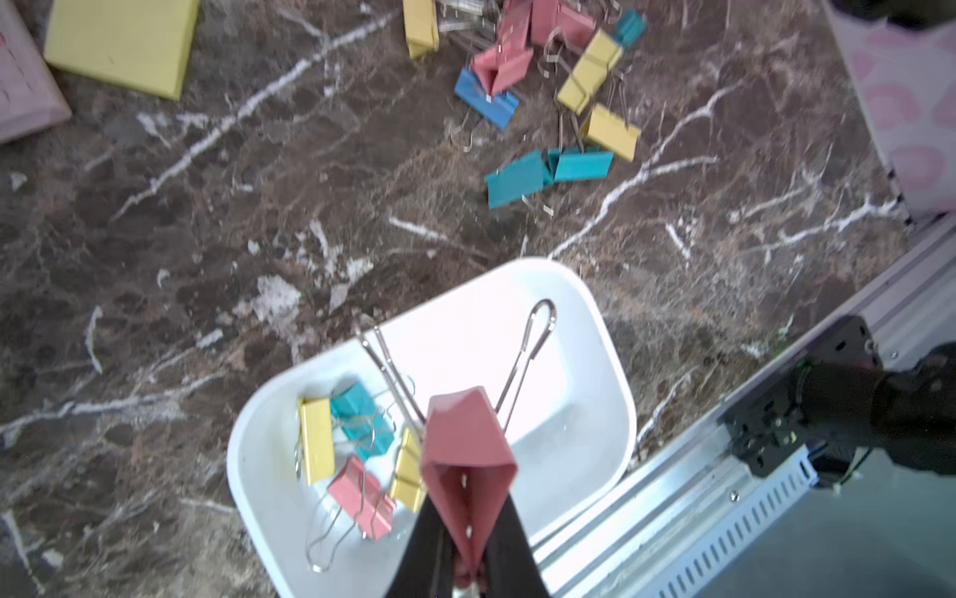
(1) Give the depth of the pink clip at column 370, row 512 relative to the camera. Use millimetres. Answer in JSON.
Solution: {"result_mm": 233}
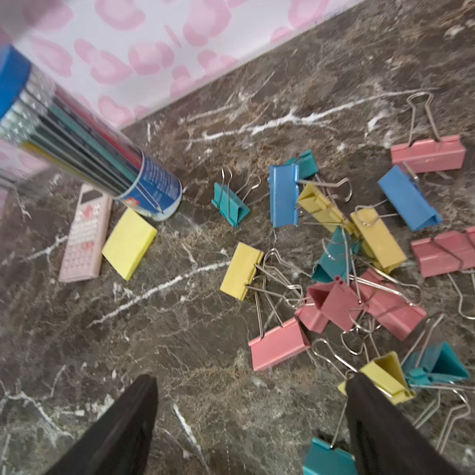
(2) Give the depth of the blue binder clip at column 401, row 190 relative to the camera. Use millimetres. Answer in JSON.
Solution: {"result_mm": 218}
